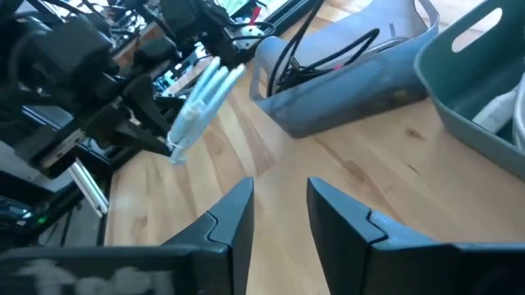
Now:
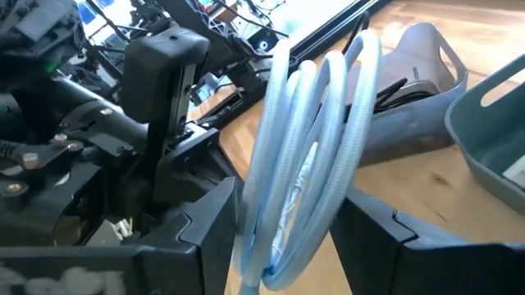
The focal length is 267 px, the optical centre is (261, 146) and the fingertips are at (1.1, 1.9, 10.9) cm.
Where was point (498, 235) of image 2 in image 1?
[470, 188]
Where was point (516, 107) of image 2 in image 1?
[488, 53]
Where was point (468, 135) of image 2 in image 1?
[440, 83]
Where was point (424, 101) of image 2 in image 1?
[394, 49]
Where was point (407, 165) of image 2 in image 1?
[381, 121]
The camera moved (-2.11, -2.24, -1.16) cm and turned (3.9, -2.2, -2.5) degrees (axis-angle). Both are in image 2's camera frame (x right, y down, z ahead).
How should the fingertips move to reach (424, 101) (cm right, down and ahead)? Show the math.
Same point in image 1: (394, 49)
Lens distortion: small
Corrected for the turn = (394, 49) rotated by (-3.9, 2.2, 2.5) degrees = (408, 73)
Shift in y = 73 - 101 = -28 px
Pixels from centre = 73 - 146 = -73 px
Depth = (focal length * move down - pixels from centre * move ahead) / shift = (267 * (-2.24) - (-73) * (-1.16)) / (-28) = (-598.08 - 84.68) / (-28) = -682.76 / (-28) = 24.4 cm
Right of the camera: about 15.1 cm
Down from the camera: about -4.2 cm
From the fingertips = (right, down, depth) - fingertips = (15.1, -4.2, 24.4) - (1.1, 1.9, 10.9) = (14.0, -6.1, 13.5) cm
If I closed now, would that point be between the fingertips? no
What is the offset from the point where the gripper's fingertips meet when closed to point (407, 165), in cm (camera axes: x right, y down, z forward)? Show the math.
Same point in image 1: (381, 121)
Lens distortion: small
Corrected for the turn = (381, 121) rotated by (-3.9, 2.2, 2.5) degrees = (394, 145)
Shift in y = 145 - 165 = -20 px
Pixels from centre = 145 - 146 = -1 px
Depth = (focal length * move down - pixels from centre * move ahead) / shift = (267 * (-2.24) - (-1) * (-1.16)) / (-20) = (-598.08 - 1.16) / (-20) = -599.24 / (-20) = 30.0 cm
Right of the camera: about 16.7 cm
Down from the camera: about 2.1 cm
From the fingertips = (right, down, depth) - fingertips = (16.7, 2.1, 30.0) - (1.1, 1.9, 10.9) = (15.6, 0.2, 19.1) cm
If I closed now, would that point be between the fingertips? no
